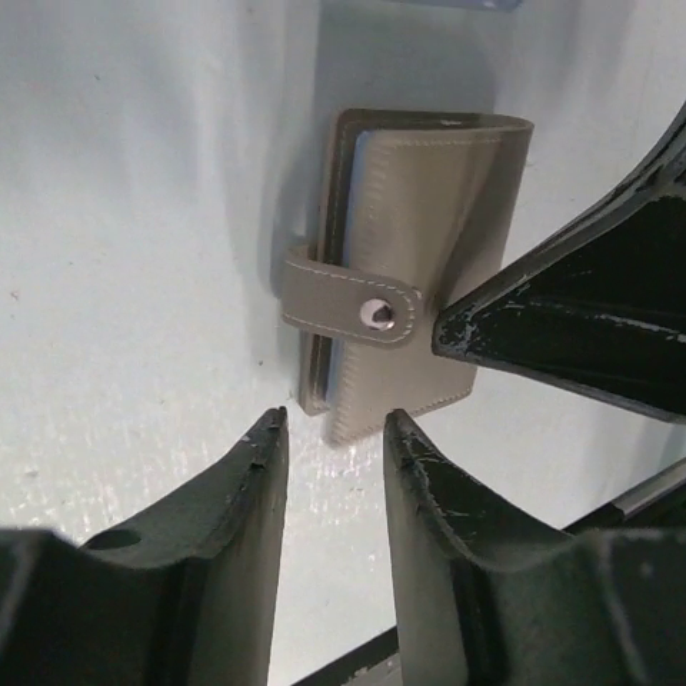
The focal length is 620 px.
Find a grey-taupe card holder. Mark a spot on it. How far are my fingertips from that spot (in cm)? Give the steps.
Where the fingertips would meet: pixel (335, 422), depth ≈ 14.9 cm
Grey-taupe card holder: pixel (423, 175), depth ≈ 18.4 cm
Forward = object depth − fingertip depth = 18.4 − 14.9 = 3.5 cm
Right of the fingertips ≈ 2.6 cm
Down from the fingertips ≈ -6.9 cm
Total distance = √(forward² + right² + down²) = √(3.5² + 2.6² + (-6.9)²) = 8.2 cm
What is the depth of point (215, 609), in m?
0.062
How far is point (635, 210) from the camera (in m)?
0.161
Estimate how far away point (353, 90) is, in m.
0.176
